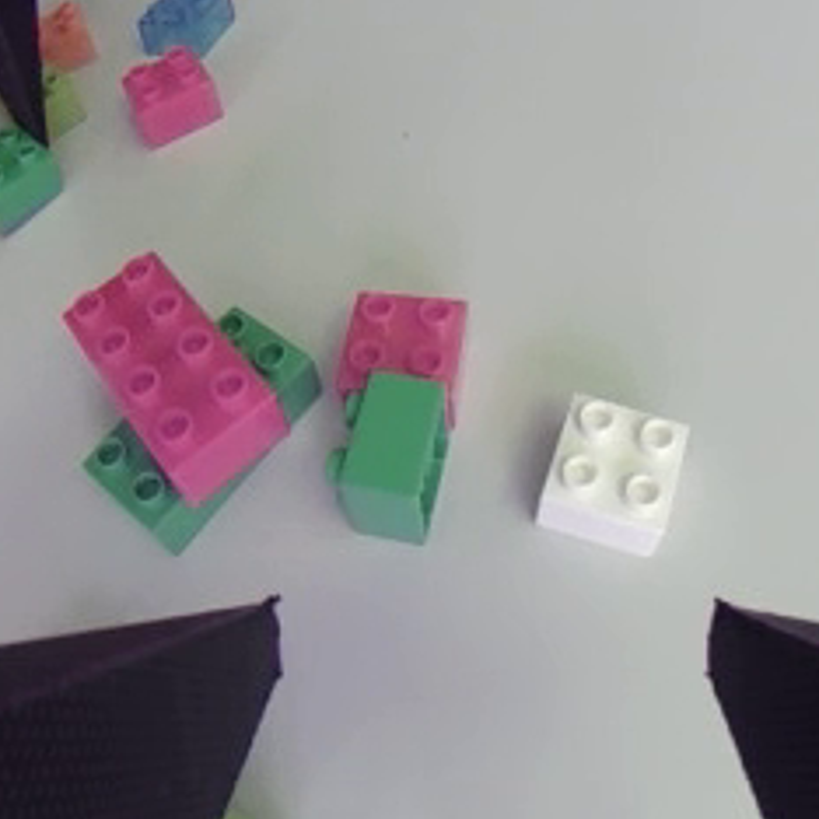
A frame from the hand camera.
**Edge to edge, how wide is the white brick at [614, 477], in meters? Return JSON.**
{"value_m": 0.031}

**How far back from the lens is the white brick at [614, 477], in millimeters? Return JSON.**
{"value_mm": 194}

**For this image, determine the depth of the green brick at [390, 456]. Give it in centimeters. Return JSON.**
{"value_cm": 18.2}

